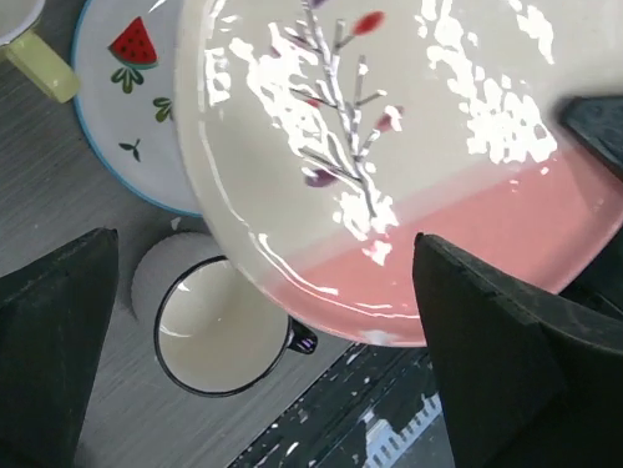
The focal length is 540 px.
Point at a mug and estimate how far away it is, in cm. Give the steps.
Position in the image: (219, 327)
Edge pixels: (141, 261), (263, 376)
Span in the image = √((263 - 141)² + (376 - 261)²) = 168 px
Actual span ≈ 11.6 cm
Depth = focal length · actual span / span in the image = 540 · 11.6 / 168 = 37.3 cm
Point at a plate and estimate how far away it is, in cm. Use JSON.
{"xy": [127, 21], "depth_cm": 37.3}
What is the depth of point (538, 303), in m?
0.089
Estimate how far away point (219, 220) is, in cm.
18.6
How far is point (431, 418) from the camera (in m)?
0.522
